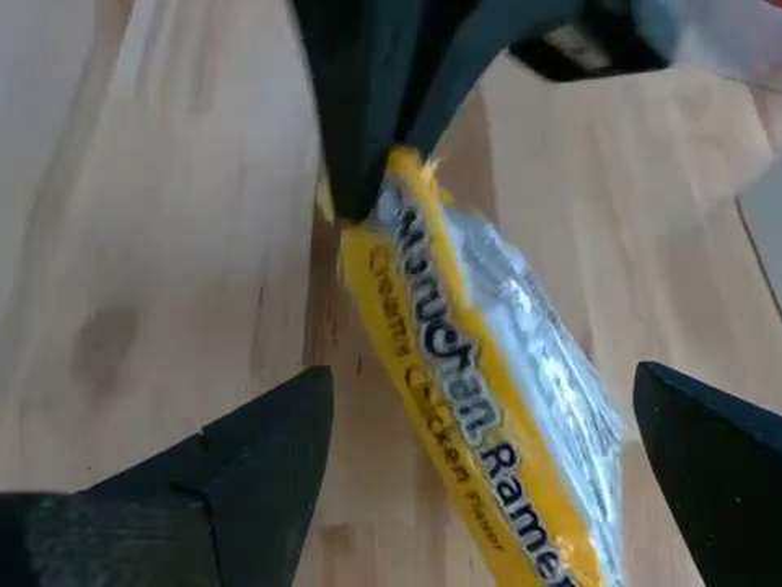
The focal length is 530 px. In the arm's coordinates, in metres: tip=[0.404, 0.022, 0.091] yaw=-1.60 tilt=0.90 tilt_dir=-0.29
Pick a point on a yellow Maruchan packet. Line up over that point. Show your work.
Yellow Maruchan packet: pixel (515, 421)
Going straight down, the gripper lands at: (479, 394)
Error right in the image ≈ 0.008 m
Error up in the image ≈ -0.005 m
Image right, in the arm's axes = (cos(yaw), sin(yaw)) = (cos(-1.60), sin(-1.60)) = (-0.029, -1.000)
Image up, in the arm's axes = (-sin(yaw), cos(yaw)) = (1.000, -0.029)
Move = error right × image right + error up × image up = 0.008 × (-0.029, -1.000) + (-0.005) × (1.000, -0.029) = (-0.005, -0.008) m
New position = tip + move = (0.404, 0.022) + (-0.005, -0.008) = (0.399, 0.014) m
Distance to move = √((-0.005)² + (-0.008)²) = 0.009 m
Lined up to begin with (within 0.02 m)? 0.009 < 0.02, so yes
